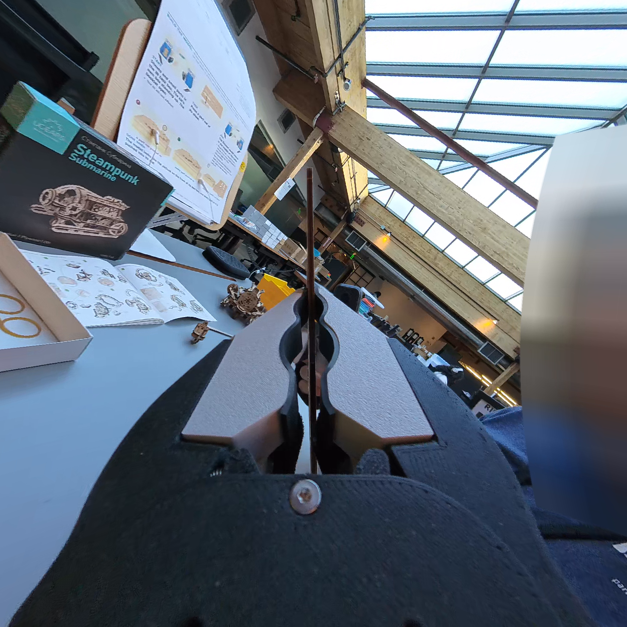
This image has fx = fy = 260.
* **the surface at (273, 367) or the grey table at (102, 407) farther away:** The grey table at (102, 407).
